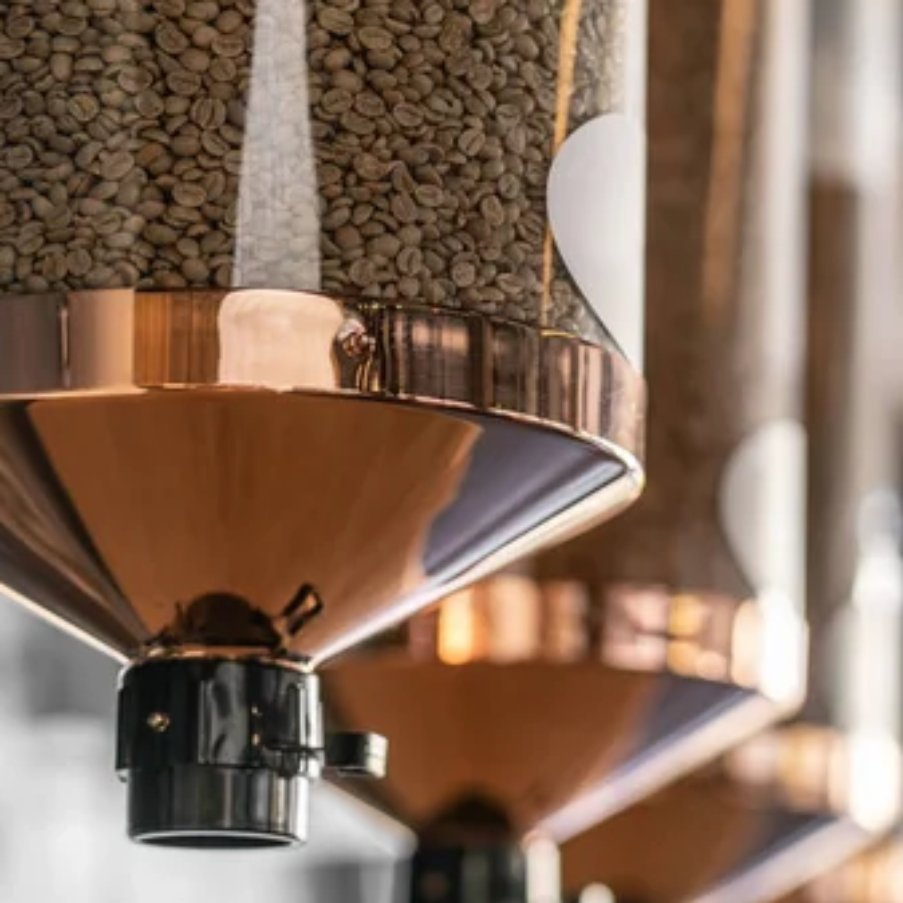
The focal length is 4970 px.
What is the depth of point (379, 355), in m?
1.22
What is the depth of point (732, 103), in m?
1.65
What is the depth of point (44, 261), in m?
1.23
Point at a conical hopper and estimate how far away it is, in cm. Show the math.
Location: (724, 837)
Endpoints: (566, 890), (888, 797)
Apparent size = sqrt((888 - 566)**2 + (890 - 797)**2) = 335 px
Physical size ~ 12.0 cm
Depth = focal length * physical size / apparent size = 4970 * 12.0 / 335 = 178.0 cm
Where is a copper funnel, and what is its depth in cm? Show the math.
Location: (561, 711)
Endpoints: (336, 716), (802, 657)
Apparent size = sqrt((802 - 336)**2 + (716 - 657)**2) = 470 px
Physical size ~ 14.6 cm
Depth = focal length * physical size / apparent size = 4970 * 14.6 / 470 = 154.4 cm
